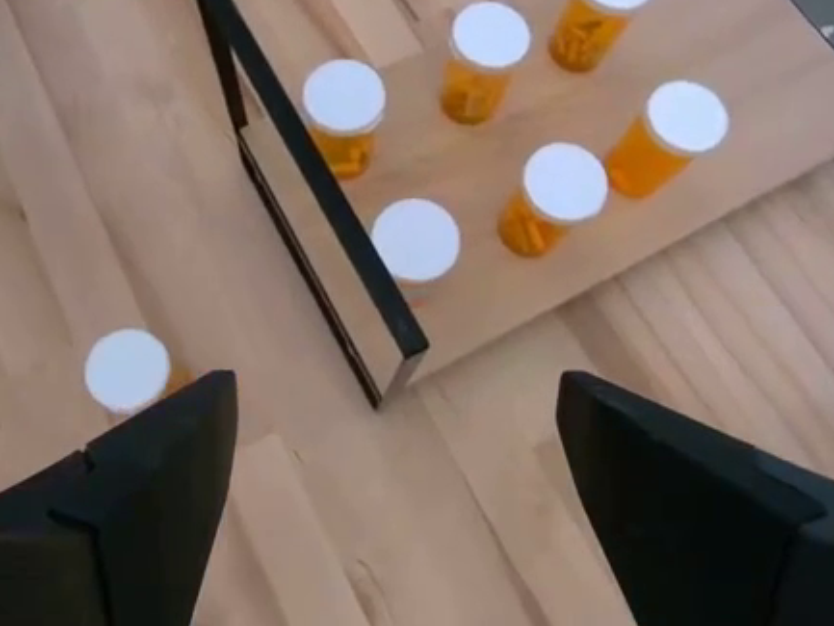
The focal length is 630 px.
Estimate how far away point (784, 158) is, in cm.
41.8
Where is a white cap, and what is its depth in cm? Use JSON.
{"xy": [417, 237], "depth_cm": 32.1}
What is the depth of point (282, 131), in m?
0.259
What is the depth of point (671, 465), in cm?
7.6
